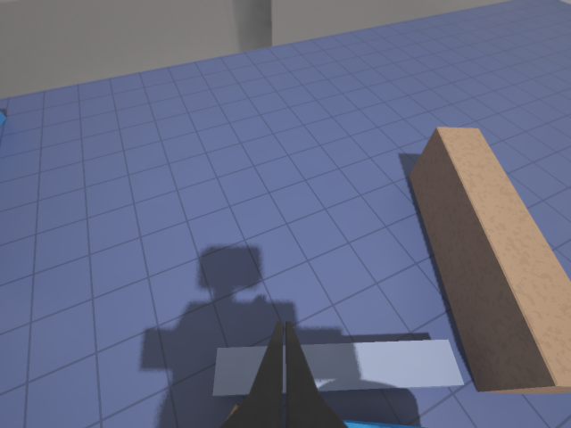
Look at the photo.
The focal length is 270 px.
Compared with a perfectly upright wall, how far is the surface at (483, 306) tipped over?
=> about 0°
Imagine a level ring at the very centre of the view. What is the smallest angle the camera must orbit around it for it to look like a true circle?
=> about 36°
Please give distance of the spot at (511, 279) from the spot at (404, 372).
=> about 79 millimeters
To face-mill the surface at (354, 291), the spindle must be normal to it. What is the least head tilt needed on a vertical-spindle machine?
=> about 0°
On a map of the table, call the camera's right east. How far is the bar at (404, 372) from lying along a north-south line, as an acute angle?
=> about 86°
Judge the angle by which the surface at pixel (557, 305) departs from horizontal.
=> about 0°
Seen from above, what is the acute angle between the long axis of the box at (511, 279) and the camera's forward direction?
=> about 0°
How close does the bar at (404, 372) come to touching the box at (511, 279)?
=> about 18 millimeters
